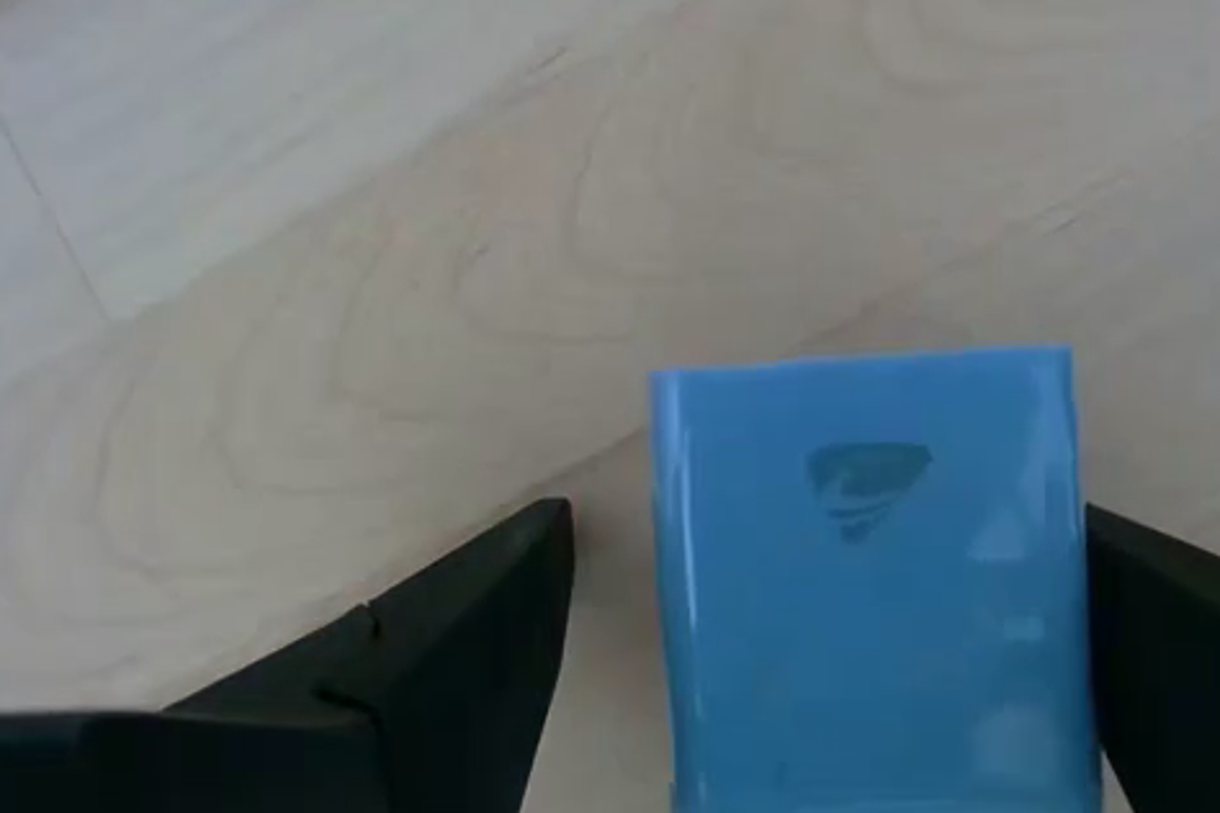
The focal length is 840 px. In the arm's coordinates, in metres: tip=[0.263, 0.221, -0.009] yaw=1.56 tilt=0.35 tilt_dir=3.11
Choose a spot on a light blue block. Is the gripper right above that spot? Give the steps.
Light blue block: pixel (873, 546)
Spot straight below the gripper: (799, 524)
Gap right in the image ≈ 0.005 m
Gap up in the image ≈ 0.002 m
Image right, in the arm's axes = (cos(yaw), sin(yaw)) = (cos(1.56), sin(1.56)) = (0.011, 1.000)
Image up, in the arm's axes = (-sin(yaw), cos(yaw)) = (-1.000, 0.011)
Move = gap right × image right + gap up × image up = 0.005 × (0.011, 1.000) + 0.002 × (-1.000, 0.011) = (-0.002, 0.005) m
Target = tip + move = (0.263, 0.221) + (-0.002, 0.005) = (0.261, 0.226) m
Distance to move = √((-0.002)² + 0.005²) = 0.005 m
Lined up (within 0.02 m)? 0.005 < 0.02, so yes
